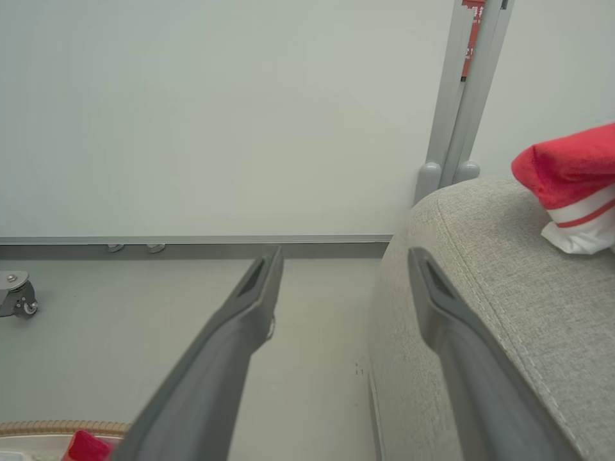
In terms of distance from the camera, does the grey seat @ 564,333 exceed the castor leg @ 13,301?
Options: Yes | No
No
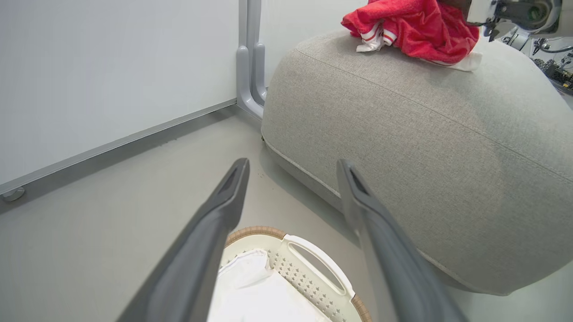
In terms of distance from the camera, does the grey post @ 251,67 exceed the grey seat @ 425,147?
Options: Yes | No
Yes
